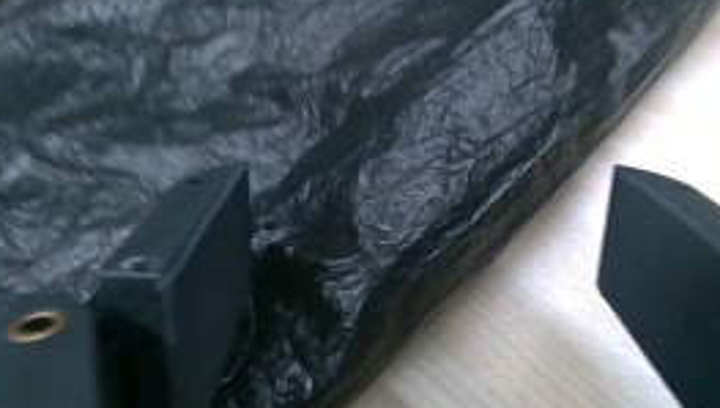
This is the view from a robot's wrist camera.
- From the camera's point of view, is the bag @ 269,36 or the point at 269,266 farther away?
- The bag @ 269,36
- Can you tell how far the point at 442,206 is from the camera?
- 4.9 inches
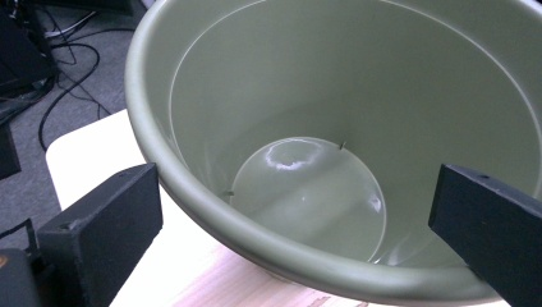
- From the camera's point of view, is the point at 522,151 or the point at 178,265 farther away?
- The point at 178,265
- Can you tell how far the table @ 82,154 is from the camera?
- 13.1 inches
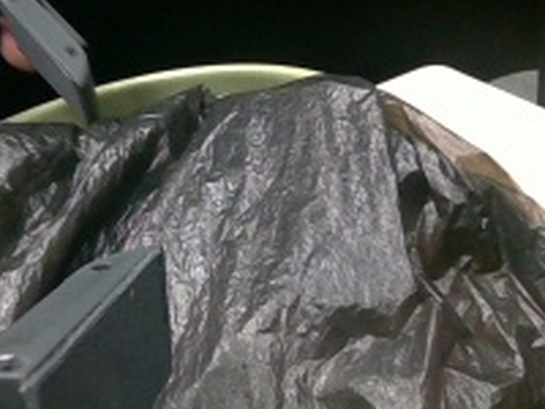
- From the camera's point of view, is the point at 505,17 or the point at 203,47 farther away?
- The point at 505,17
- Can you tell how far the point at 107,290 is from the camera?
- 3.0 inches
